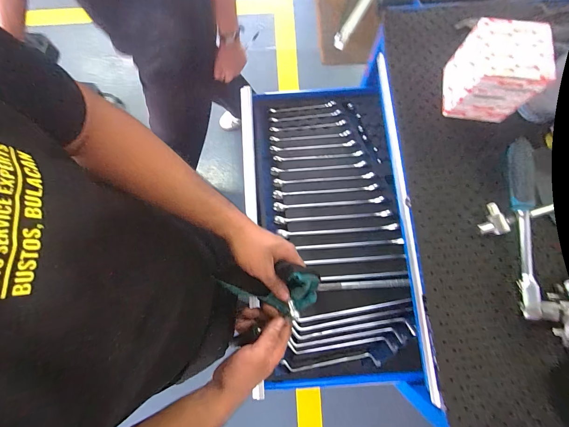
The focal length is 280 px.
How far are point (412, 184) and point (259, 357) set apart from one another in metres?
0.329

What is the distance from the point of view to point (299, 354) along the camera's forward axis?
0.525 metres

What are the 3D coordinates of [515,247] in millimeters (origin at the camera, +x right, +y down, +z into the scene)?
(331, 49, 408)

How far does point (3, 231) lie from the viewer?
0.158 metres

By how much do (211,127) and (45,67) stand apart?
4.159 feet

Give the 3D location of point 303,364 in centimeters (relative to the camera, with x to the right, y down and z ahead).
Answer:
(3.5, 27.7, 52.1)

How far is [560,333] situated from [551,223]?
0.153m

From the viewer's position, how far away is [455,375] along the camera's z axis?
0.375m

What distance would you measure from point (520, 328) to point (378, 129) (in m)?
0.436

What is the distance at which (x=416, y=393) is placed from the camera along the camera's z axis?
470 millimetres

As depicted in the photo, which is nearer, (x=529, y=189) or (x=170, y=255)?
(x=529, y=189)

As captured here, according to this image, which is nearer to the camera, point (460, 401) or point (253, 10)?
point (460, 401)

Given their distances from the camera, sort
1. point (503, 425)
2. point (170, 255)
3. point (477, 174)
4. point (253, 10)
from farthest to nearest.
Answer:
point (253, 10) > point (170, 255) > point (477, 174) > point (503, 425)

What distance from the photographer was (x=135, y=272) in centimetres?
55.9

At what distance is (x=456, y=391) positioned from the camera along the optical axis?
0.371 m

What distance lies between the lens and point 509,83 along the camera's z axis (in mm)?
374

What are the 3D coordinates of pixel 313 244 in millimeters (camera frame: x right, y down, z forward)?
(58, 61, 568)

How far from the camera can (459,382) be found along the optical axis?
0.373 m

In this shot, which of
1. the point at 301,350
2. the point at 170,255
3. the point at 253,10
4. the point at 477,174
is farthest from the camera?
the point at 253,10

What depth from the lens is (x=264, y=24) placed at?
1690mm

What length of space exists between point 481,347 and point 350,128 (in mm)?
453

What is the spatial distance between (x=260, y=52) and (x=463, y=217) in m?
1.660

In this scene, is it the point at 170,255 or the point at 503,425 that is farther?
the point at 170,255
